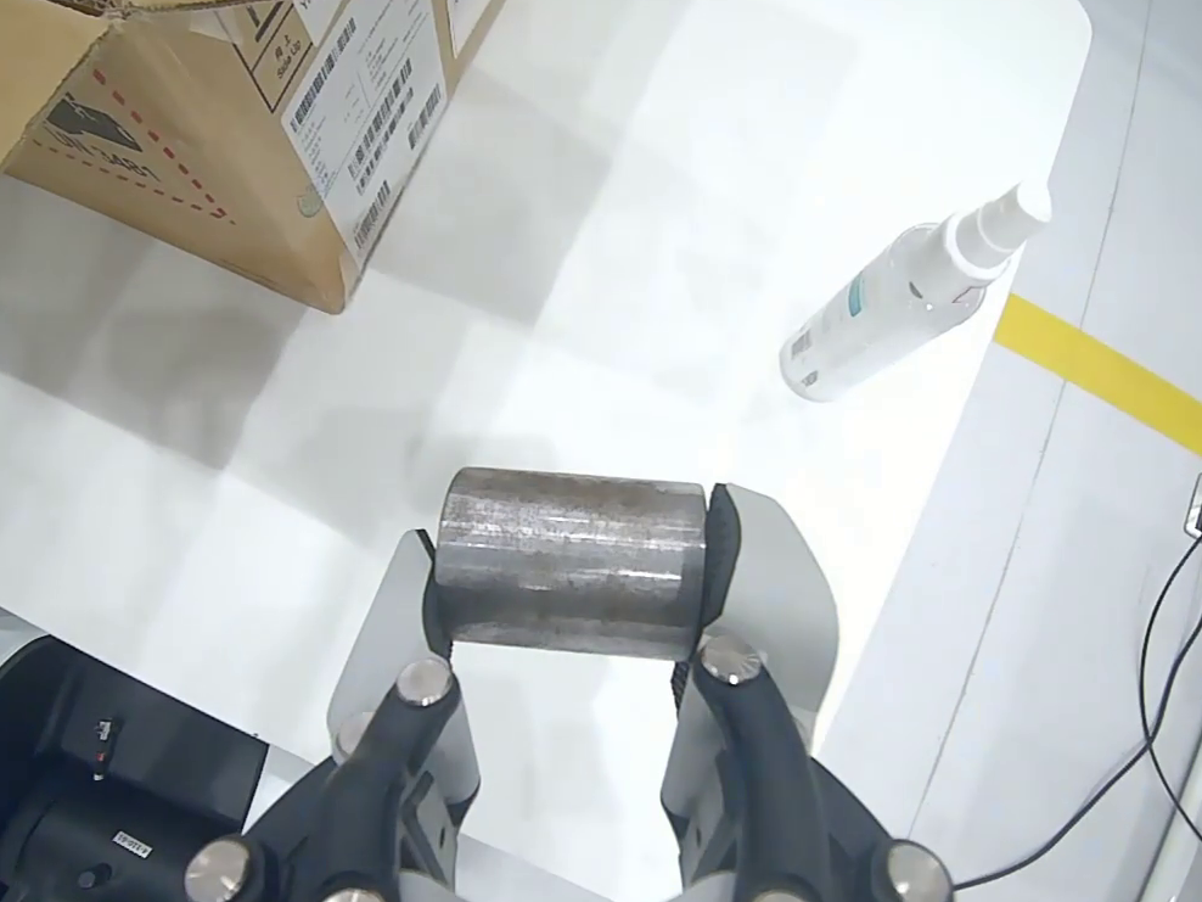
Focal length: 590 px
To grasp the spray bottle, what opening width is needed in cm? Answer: About 3.8 cm, judging by the image.
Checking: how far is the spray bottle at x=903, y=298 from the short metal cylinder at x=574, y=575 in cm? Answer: Roughly 17.8 cm in a straight line.
